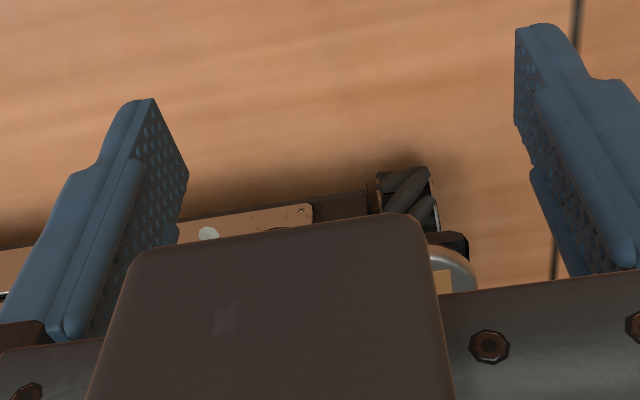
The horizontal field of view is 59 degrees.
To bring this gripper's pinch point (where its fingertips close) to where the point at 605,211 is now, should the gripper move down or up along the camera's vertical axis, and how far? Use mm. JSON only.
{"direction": "down", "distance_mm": 27}

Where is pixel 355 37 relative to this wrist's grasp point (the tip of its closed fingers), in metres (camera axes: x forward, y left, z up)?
(0.285, -0.023, 0.101)

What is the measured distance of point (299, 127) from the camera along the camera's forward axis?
1.639 feet

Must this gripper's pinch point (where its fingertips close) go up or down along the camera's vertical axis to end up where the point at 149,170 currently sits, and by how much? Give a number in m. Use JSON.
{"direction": "down", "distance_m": 0.018}

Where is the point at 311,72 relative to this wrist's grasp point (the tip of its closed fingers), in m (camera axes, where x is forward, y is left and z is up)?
(0.306, 0.011, 0.079)

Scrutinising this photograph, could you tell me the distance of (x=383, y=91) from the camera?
474 millimetres

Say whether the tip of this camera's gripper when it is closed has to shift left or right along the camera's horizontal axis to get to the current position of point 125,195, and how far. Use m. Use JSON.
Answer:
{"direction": "left", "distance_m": 0.047}

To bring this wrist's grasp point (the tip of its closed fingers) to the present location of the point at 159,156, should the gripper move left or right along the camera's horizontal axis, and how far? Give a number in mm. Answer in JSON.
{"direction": "left", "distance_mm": 47}

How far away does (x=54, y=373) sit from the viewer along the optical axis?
0.256 ft

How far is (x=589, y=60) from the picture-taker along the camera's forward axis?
1.488 feet

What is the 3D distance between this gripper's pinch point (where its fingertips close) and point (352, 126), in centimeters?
34.5

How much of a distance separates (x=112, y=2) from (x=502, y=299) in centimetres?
42.5

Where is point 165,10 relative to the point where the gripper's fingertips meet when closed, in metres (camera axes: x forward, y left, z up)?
(0.271, 0.121, 0.118)

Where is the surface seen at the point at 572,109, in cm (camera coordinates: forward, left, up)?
(11.2, -5.0, 1.8)

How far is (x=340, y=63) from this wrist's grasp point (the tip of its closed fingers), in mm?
312

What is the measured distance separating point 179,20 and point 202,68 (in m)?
0.04

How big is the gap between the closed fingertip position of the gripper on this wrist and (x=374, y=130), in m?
0.35

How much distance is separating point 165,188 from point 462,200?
1.461ft

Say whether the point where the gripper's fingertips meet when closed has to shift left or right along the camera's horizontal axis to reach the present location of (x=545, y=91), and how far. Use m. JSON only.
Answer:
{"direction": "right", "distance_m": 0.043}

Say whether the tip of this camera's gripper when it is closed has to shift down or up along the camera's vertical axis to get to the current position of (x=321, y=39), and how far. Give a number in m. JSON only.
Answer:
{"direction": "up", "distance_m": 0.100}
